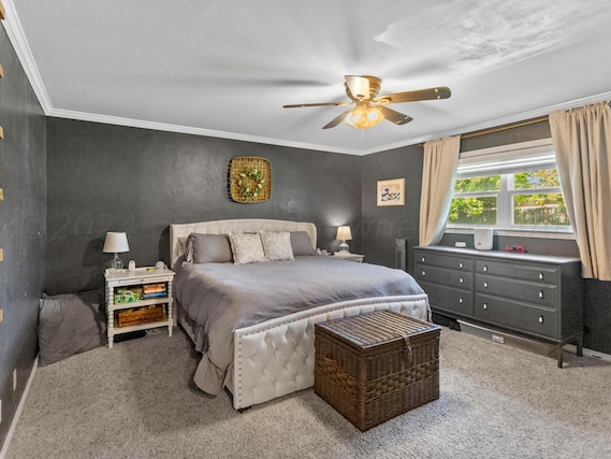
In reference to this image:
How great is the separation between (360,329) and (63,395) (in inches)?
84.5

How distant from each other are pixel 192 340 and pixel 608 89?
434 cm

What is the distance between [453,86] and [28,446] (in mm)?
3861

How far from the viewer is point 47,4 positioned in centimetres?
177

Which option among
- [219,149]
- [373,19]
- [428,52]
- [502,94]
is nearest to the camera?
[373,19]

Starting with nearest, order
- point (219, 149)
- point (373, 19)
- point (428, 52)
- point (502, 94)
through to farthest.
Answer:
point (373, 19) → point (428, 52) → point (502, 94) → point (219, 149)

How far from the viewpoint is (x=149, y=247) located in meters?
4.07

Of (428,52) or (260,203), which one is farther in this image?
(260,203)

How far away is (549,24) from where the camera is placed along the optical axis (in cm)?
201

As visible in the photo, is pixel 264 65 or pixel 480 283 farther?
pixel 480 283

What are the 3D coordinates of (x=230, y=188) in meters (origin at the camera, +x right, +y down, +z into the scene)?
(-1.03, -0.56, 4.59)

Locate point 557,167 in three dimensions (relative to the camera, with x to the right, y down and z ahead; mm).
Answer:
(2470, -610, 3390)

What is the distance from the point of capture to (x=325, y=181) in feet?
18.1

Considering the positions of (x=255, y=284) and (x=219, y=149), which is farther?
(x=219, y=149)

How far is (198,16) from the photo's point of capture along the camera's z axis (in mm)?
1890

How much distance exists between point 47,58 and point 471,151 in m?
4.30

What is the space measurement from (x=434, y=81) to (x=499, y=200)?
197 centimetres

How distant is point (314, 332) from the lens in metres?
2.52

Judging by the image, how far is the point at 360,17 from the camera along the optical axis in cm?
191

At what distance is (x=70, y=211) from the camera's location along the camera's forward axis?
362 centimetres

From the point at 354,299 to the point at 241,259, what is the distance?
5.17 ft

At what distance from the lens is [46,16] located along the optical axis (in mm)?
1874

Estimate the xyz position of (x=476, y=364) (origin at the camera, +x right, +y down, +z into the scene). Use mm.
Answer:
(1485, 1180, 2993)
